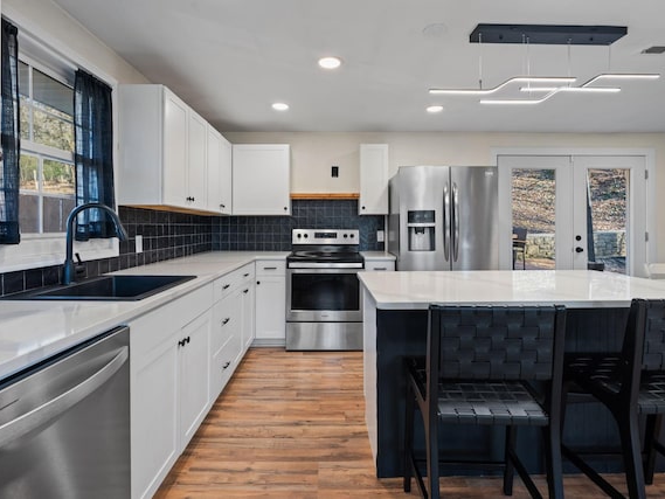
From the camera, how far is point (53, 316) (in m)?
1.26

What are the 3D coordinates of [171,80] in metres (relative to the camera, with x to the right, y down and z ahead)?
(-1.24, -1.30, 2.98)

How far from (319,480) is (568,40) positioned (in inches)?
110

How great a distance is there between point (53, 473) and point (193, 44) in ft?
7.62

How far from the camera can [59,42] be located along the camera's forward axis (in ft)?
6.31

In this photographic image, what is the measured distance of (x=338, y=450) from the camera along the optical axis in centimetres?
210

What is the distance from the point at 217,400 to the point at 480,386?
1877mm

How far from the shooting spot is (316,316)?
3.76 m

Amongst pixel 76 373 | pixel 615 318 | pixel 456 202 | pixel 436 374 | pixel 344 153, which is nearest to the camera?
pixel 76 373

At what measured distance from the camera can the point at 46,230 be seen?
6.45 feet

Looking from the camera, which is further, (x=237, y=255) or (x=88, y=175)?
(x=237, y=255)

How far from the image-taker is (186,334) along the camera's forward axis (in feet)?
6.36

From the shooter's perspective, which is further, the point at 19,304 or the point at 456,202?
the point at 456,202

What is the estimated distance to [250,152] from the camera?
416cm

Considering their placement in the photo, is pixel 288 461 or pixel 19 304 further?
pixel 288 461

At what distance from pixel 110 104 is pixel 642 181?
5.53 meters

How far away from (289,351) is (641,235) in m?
4.35

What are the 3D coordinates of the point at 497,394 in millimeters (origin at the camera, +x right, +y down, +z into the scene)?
(616, 542, 1460)

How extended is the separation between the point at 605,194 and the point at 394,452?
172 inches

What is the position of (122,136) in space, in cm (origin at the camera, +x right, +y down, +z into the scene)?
(-131, -70, 242)

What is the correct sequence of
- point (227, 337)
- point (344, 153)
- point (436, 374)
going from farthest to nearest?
point (344, 153), point (227, 337), point (436, 374)

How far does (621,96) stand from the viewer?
10.9 feet

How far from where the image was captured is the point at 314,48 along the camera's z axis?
2449mm
